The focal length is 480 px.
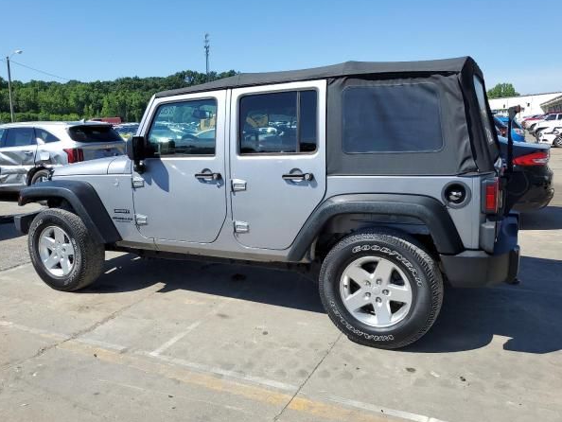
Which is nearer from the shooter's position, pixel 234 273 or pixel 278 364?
pixel 278 364

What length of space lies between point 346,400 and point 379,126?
1.88 metres

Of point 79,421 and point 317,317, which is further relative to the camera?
point 317,317

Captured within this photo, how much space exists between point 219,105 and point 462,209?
2.12 meters

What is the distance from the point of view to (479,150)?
10.7 ft

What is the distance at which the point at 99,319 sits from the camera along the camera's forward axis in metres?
4.24

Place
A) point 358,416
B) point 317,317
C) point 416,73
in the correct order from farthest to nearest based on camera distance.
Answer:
point 317,317, point 416,73, point 358,416

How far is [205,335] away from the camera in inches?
153

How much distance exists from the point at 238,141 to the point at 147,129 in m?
1.01

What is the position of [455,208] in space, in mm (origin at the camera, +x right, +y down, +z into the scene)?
(1178, -16, 3246)

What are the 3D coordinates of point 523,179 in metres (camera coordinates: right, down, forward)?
(3.31, -0.43, 6.57)

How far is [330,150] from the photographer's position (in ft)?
11.8

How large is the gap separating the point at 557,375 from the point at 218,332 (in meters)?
2.46

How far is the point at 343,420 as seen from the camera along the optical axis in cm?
274

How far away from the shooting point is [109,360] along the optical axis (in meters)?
3.50

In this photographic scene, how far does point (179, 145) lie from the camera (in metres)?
4.28

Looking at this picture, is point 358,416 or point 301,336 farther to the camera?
point 301,336

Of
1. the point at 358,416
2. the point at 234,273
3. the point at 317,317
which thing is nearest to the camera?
the point at 358,416

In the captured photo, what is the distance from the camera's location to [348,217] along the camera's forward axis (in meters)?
3.65

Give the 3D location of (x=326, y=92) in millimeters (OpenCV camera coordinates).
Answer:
(344, -890, 3612)

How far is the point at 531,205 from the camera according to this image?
7247 mm

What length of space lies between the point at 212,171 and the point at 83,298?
6.38 feet

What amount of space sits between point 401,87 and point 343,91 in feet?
1.37
